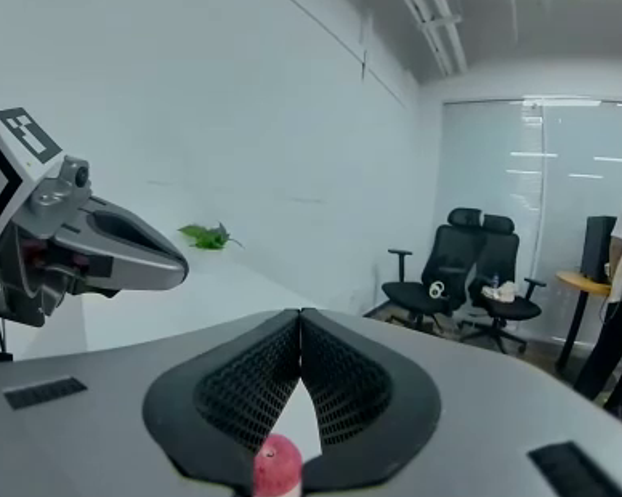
**Question:** What's the z-distance of pixel (480, 175) from the camera?
**Answer:** Its depth is about 212 cm.

**Question:** Q: distance between pixel (480, 175) and pixel (430, 193)?
**Answer:** Around 56 cm, point to point.

**Question:** Camera-to-pixel (403, 274) range?
**Answer:** Roughly 212 cm.

**Question:** Pixel (430, 193) or pixel (399, 50), farther from camera?
**Answer:** The more distant is pixel (430, 193).

**Question:** distance camera pixel (412, 183)
**Answer:** 247 cm, roughly.

